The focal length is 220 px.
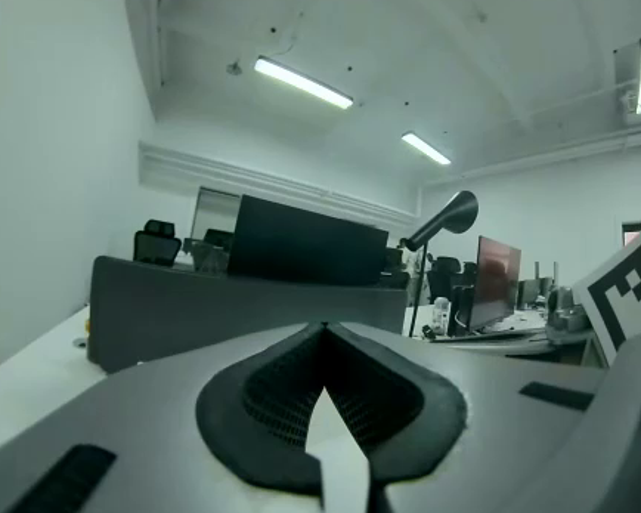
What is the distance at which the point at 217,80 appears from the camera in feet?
8.085

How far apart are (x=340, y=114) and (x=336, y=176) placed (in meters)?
1.069

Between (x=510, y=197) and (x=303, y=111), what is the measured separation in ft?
12.720

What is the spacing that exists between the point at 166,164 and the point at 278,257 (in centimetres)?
314.7

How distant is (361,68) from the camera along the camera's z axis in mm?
2192

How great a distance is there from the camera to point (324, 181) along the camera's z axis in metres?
3.611

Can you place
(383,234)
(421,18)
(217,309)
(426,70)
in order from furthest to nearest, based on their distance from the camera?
(426,70) > (421,18) > (383,234) > (217,309)

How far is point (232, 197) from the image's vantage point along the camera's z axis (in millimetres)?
3339

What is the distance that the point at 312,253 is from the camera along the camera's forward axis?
723mm

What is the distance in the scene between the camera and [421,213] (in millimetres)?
4493

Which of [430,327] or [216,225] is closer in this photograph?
[430,327]

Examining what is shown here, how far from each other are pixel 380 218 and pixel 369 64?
9.129 ft

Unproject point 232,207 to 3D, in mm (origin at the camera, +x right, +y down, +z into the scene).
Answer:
(-1415, -750, 3364)

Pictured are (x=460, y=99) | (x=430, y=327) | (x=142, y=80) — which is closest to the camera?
(x=430, y=327)

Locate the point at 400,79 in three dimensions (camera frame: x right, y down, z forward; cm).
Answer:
(109.4, -231.6, 226.5)

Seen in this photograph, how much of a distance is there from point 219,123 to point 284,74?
1511 mm

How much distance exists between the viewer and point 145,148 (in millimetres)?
2222

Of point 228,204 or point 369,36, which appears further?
point 228,204

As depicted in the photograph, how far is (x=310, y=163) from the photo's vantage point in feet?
11.420

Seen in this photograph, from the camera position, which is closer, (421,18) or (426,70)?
(421,18)

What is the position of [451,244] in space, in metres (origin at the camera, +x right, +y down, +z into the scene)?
(2.504, -0.157, 3.927)

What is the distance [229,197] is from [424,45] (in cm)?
345.6

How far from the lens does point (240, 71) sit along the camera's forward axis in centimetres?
188.8
